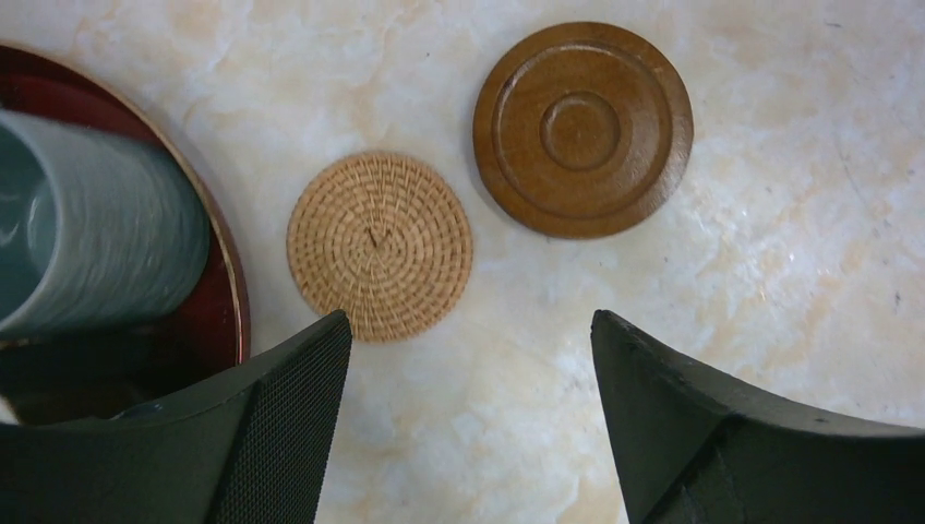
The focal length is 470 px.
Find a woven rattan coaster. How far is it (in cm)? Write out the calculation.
Pixel: (380, 235)
Opposite edges: (338, 163), (422, 331)
Apparent size = √((422 - 338)² + (331 - 163)²) = 188 px
True size ≈ 10.0 cm
Depth = focal length × true size / apparent size = 470 × 10.0 / 188 = 25.0 cm
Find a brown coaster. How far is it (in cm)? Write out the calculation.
Pixel: (583, 128)
Opposite edges: (473, 130), (693, 130)
Apparent size = 693 - 473 = 220 px
True size ≈ 11.0 cm
Depth = focal length × true size / apparent size = 470 × 11.0 / 220 = 23.5 cm
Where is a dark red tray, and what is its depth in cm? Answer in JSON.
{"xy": [49, 92], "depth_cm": 24.8}
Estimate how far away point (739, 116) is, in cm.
24.2
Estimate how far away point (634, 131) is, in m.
0.237
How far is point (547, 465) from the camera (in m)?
0.250
